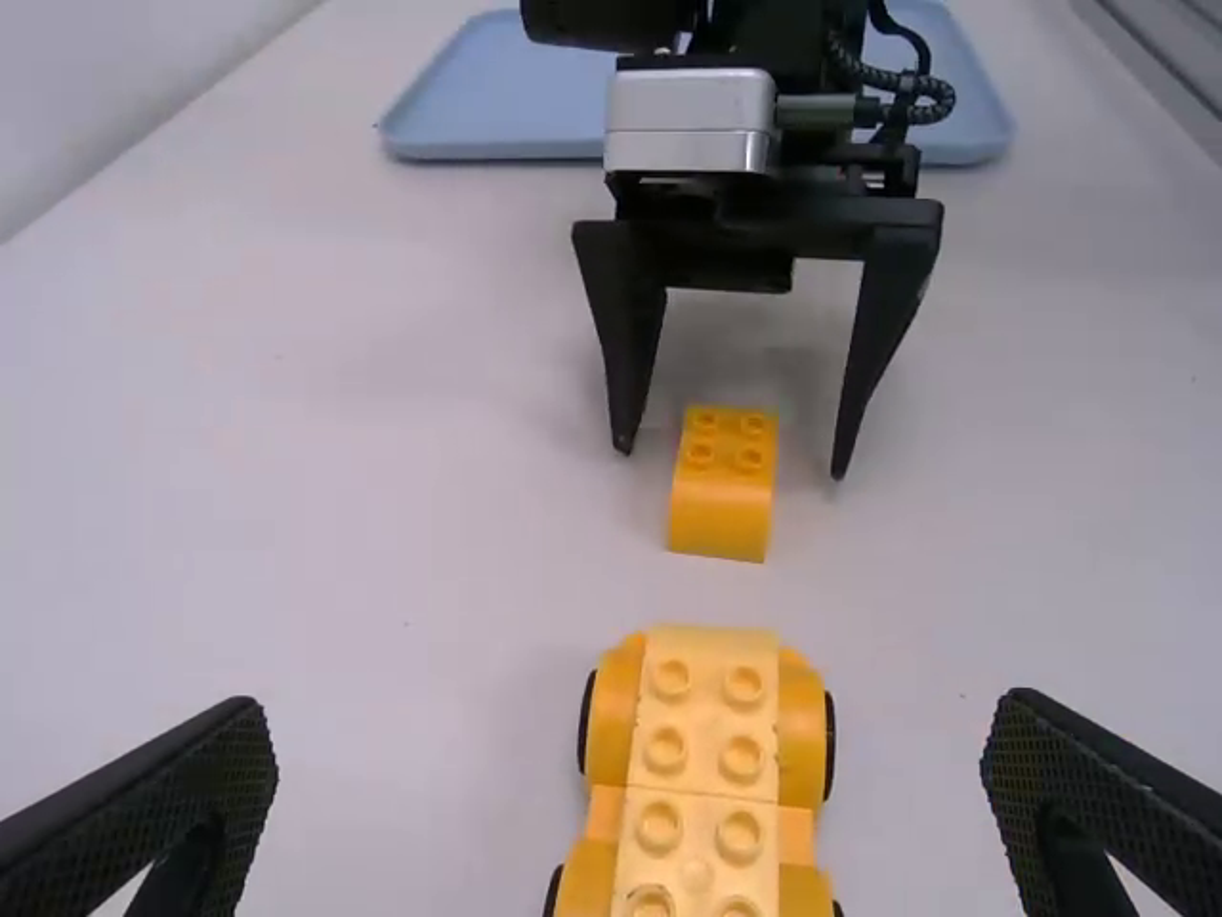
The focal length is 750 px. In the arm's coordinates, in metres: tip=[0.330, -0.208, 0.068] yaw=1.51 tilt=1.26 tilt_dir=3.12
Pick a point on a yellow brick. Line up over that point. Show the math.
Yellow brick: pixel (697, 854)
Spot straight below the gripper: (668, 898)
Gap right in the image ≈ 0.007 m
Gap up in the image ≈ 0.007 m
Image right, in the arm's axes = (cos(yaw), sin(yaw)) = (cos(1.51), sin(1.51)) = (0.061, 0.998)
Image up, in the arm's axes = (-sin(yaw), cos(yaw)) = (-0.998, 0.061)
Move = gap right × image right + gap up × image up = 0.007 × (0.061, 0.998) + 0.007 × (-0.998, 0.061) = (-0.007, 0.007) m
Target = tip + move = (0.330, -0.208) + (-0.007, 0.007) = (0.323, -0.201) m
Length of the move = √((-0.007)² + 0.007²) = 0.010 m
Lined up already (within 0.02 m)? 0.010 < 0.02, so yes
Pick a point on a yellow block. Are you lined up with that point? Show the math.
Yellow block: pixel (728, 447)
Spot straight below the gripper: (668, 898)
Gap right in the image ≈ 0.024 m
Gap up in the image ≈ 0.137 m
Image right, in the arm's axes = (cos(yaw), sin(yaw)) = (cos(1.51), sin(1.51)) = (0.061, 0.998)
Image up, in the arm's axes = (-sin(yaw), cos(yaw)) = (-0.998, 0.061)
Move = gap right × image right + gap up × image up = 0.024 × (0.061, 0.998) + 0.137 × (-0.998, 0.061) = (-0.135, 0.032) m
Target = tip + move = (0.330, -0.208) + (-0.135, 0.032) = (0.195, -0.176) m
Length of the move = √((-0.135)² + 0.032²) = 0.139 m
Lined up (within 0.02 m)? 0.139 ≥ 0.02, so no
